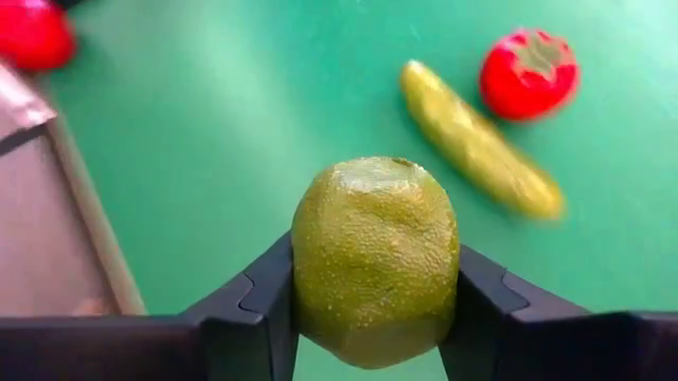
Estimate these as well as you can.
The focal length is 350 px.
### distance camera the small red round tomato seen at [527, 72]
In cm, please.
25.1 cm

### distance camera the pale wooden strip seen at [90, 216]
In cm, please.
32.8 cm

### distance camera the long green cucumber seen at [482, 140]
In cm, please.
26.6 cm

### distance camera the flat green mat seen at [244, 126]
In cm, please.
32.9 cm

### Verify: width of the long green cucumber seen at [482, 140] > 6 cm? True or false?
false

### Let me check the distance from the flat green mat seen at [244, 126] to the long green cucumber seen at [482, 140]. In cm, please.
21.2 cm

